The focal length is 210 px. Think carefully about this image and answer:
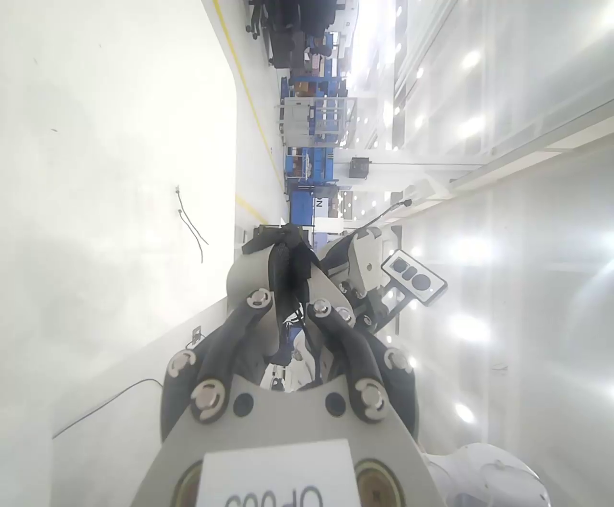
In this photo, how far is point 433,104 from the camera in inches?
192.52

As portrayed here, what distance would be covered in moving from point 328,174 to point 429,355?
4.863 metres

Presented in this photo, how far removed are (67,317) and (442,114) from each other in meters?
6.539

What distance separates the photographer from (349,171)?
541.9 centimetres

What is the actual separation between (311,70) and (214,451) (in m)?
5.990

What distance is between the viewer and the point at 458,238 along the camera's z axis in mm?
4609

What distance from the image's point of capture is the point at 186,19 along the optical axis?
351 mm

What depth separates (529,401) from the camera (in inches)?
130.42

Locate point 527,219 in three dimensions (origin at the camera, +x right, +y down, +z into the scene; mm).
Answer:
(3999, -555, 3675)

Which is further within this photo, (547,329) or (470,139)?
(470,139)

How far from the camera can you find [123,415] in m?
0.288

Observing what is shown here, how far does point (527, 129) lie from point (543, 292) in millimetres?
2628

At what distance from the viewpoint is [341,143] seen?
18.421ft

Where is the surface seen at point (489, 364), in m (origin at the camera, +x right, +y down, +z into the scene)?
(3.466, 2.004, 3.824)

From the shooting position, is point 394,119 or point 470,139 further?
point 394,119

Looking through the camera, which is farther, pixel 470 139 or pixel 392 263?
pixel 470 139

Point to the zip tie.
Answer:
(384, 214)

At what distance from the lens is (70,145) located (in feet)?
0.633
